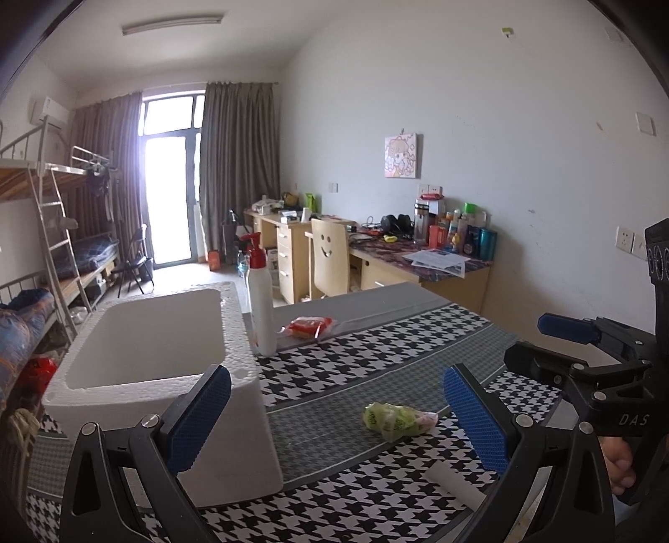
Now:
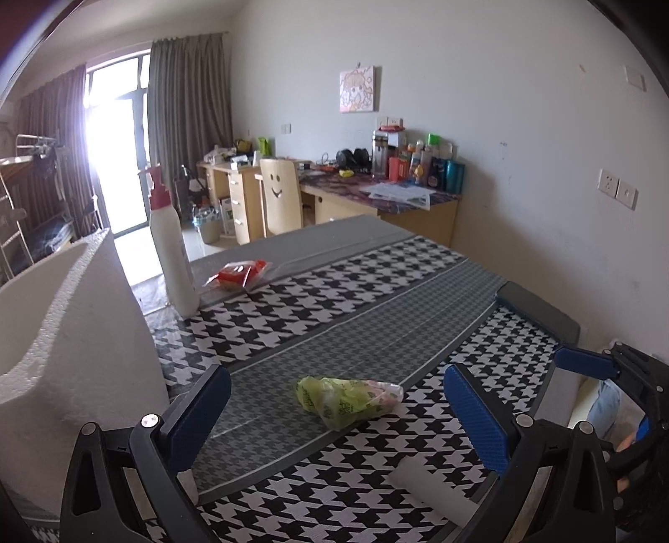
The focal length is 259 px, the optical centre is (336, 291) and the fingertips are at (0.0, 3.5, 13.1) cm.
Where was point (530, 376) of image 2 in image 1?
[534, 414]
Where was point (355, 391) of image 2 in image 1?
[406, 413]
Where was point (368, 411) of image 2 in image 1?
[413, 429]
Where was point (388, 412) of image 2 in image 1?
[425, 431]
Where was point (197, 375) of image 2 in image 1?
[280, 400]
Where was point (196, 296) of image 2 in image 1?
[275, 341]
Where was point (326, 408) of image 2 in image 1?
[386, 423]
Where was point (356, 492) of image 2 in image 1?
[402, 483]
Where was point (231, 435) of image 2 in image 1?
[311, 442]
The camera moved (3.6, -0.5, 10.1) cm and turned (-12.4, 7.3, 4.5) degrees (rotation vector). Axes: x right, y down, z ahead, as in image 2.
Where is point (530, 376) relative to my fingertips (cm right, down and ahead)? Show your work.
Same point in image 1: (534, 414)
Lens distortion: too large to triangulate
Depth by eye ~ 22.1 cm
Right of the camera ~ 22.1 cm
Down from the camera ~ 9.7 cm
From the fingertips = (right, down, depth) - fingertips = (22.1, 9.7, 22.1) - (0.0, 3.5, 13.1) = (22.1, 6.2, 9.0) cm
Between the fingers? no
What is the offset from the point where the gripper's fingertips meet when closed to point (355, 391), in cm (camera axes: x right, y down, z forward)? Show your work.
Same point in image 1: (406, 413)
Lens distortion: too large to triangulate
Depth by eye ~ 18.3 cm
Right of the camera ~ 1.4 cm
Down from the camera ~ 7.5 cm
From the fingertips = (right, down, depth) - fingertips = (1.4, 7.5, 18.3) - (0.0, 3.5, 13.1) = (1.4, 4.0, 5.2) cm
Between the fingers? no
